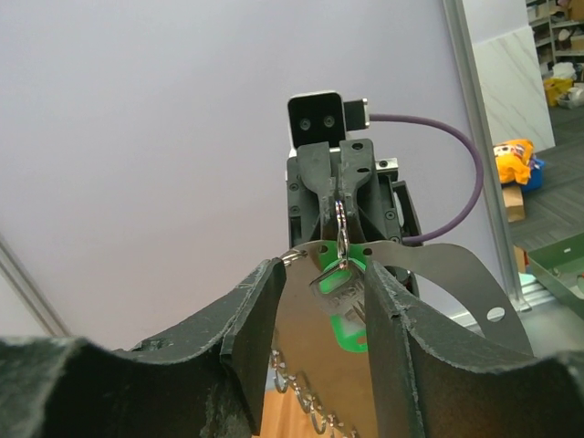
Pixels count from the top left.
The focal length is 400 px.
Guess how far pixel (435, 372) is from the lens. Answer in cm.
5.8 cm from the camera.

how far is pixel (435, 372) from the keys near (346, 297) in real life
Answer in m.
Just about 0.111 m.

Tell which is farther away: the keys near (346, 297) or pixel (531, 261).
Pixel (531, 261), by depth.

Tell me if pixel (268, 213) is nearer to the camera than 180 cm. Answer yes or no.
Yes

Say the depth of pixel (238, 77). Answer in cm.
73.0 cm from the camera.

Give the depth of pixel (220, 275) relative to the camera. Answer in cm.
Approximately 88.6 cm.

